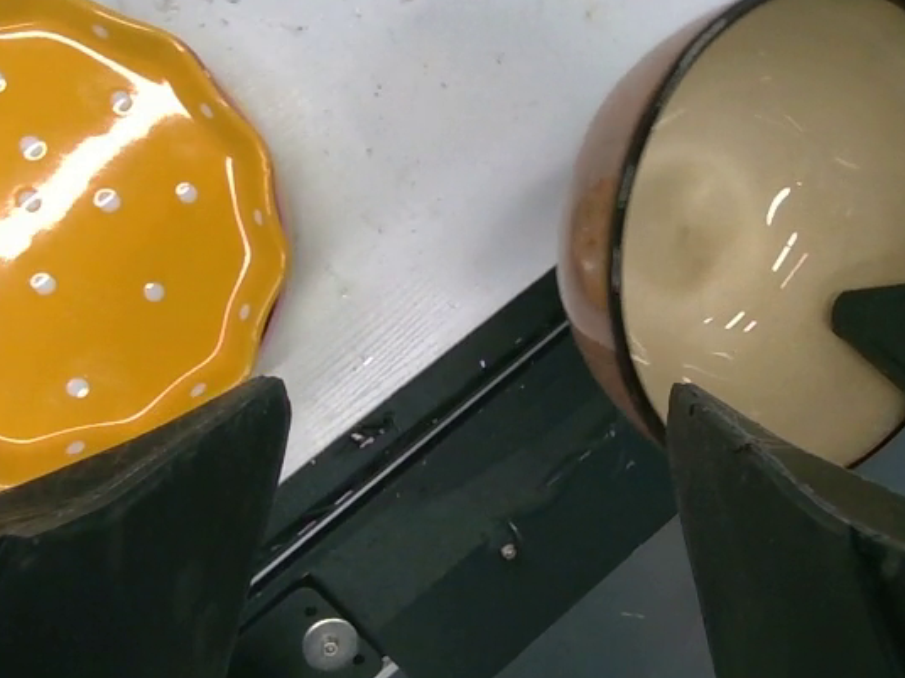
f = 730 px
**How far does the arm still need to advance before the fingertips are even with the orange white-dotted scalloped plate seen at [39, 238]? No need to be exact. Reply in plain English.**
The orange white-dotted scalloped plate seen at [39, 238] is 123 mm ahead.

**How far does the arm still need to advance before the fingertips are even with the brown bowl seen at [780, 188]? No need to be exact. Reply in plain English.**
The brown bowl seen at [780, 188] is 96 mm ahead.

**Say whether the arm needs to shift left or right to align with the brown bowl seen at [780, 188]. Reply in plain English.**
Hmm, right.

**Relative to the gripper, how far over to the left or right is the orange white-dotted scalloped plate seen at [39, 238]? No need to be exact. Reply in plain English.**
Should be 182 mm to the left.

